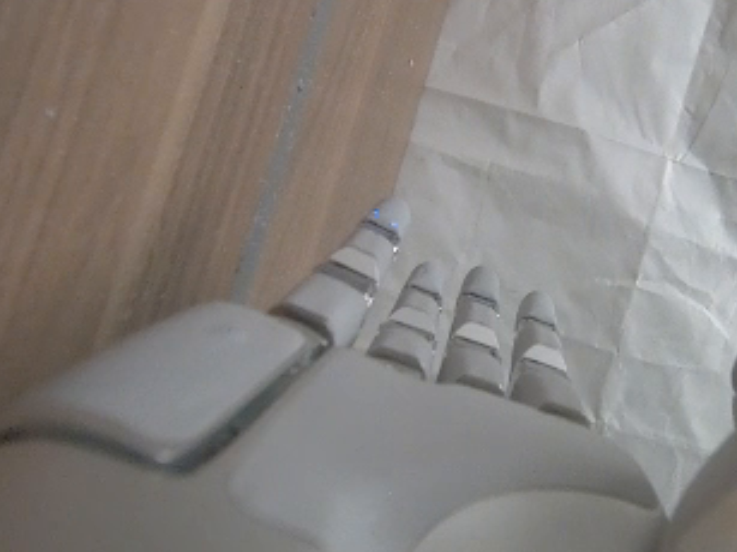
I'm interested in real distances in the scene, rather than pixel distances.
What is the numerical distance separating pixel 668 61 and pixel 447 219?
25.1 cm

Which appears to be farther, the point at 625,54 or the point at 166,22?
the point at 625,54

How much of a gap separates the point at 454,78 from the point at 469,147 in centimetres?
6.4

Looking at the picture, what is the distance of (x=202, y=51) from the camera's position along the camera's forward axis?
198mm

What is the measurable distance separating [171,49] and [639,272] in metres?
0.417

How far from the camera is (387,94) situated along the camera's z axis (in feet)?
1.363

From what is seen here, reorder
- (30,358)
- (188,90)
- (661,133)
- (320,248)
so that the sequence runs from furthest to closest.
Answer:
1. (661,133)
2. (320,248)
3. (188,90)
4. (30,358)

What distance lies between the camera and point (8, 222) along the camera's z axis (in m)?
0.153

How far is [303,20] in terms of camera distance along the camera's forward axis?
256 millimetres

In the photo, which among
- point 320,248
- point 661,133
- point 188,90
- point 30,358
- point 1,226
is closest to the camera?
point 1,226

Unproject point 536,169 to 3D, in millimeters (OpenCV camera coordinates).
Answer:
(159, -94, 482)

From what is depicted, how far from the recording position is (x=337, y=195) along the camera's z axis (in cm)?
37.5

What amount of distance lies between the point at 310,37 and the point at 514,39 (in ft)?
0.959

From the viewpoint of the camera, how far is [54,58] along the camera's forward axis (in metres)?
0.149

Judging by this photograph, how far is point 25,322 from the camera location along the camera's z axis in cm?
16.7

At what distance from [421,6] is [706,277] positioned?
0.340m

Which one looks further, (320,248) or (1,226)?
(320,248)

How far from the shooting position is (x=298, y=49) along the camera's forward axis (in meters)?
0.260

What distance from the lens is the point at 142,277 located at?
207 mm

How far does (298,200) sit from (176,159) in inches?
4.51

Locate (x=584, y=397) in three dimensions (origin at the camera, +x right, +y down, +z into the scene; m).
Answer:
(0.205, 0.108, 0.475)

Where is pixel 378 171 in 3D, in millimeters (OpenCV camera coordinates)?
(12, -80, 454)
